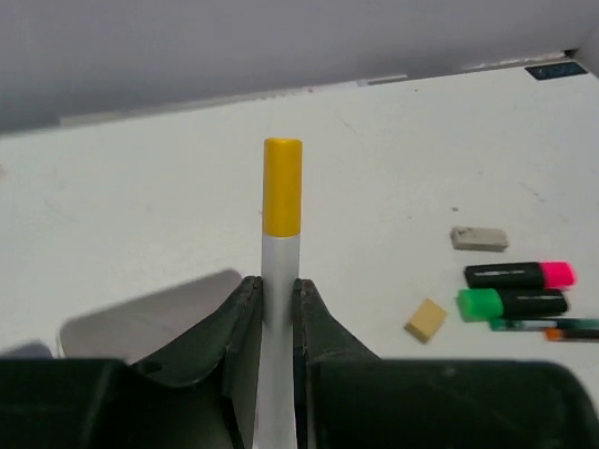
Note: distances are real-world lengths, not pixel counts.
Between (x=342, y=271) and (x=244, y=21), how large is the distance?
0.984ft

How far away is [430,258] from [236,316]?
0.351 meters

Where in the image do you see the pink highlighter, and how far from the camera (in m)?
(519,275), 0.407 m

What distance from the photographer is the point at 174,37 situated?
18.68 inches

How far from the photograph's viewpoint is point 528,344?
38.2cm

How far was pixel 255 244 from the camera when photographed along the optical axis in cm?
40.9

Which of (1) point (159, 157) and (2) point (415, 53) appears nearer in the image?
(1) point (159, 157)

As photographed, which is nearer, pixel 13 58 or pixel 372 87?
pixel 13 58

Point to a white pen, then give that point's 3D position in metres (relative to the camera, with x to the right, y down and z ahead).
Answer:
(281,246), at (-0.006, 0.007, 0.136)

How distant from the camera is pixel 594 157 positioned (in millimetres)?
558

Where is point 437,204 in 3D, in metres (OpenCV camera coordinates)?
(0.148, -0.021, 0.470)

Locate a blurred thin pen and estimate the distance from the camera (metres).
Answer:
(580, 334), 0.389 metres

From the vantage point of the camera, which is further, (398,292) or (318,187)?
(318,187)

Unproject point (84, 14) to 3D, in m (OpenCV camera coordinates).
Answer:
(-0.208, -0.203, 0.423)

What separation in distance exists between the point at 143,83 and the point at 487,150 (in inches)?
16.47

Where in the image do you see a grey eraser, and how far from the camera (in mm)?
(479, 237), 436 mm

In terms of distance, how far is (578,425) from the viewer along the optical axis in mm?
31

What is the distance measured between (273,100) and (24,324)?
1.181 feet

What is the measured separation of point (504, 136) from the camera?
1.833ft

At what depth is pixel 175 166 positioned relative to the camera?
45.4 centimetres

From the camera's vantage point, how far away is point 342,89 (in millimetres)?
576
